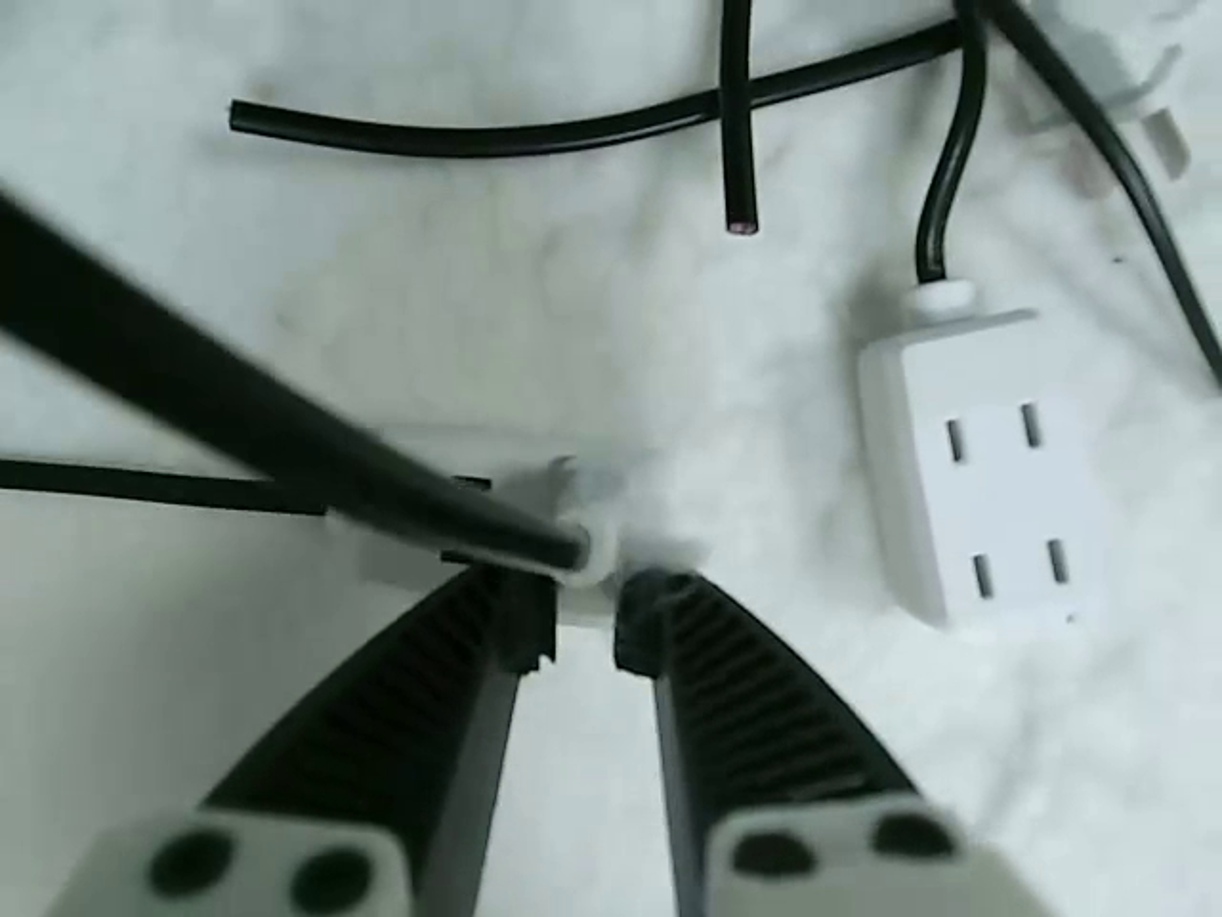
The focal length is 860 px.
If you measured the white plug at [986, 505] with a tape, what would you get along its longest side? Tell me briefly.
Best guess, 60 millimeters.

For this image, determine the depth of the white plug at [986, 505]. Tell me briefly.
147 millimeters or so.

